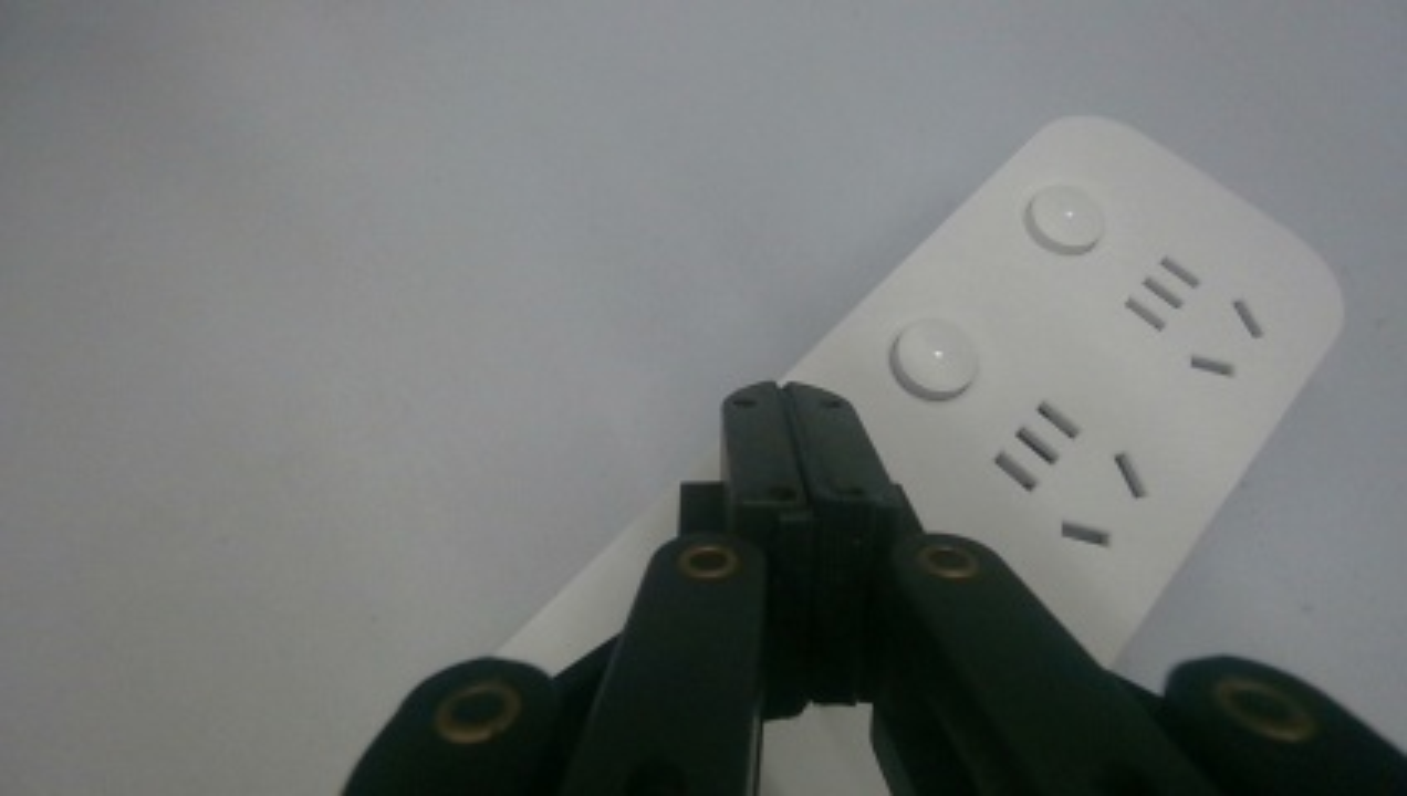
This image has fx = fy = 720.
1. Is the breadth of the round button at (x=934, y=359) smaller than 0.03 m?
Yes
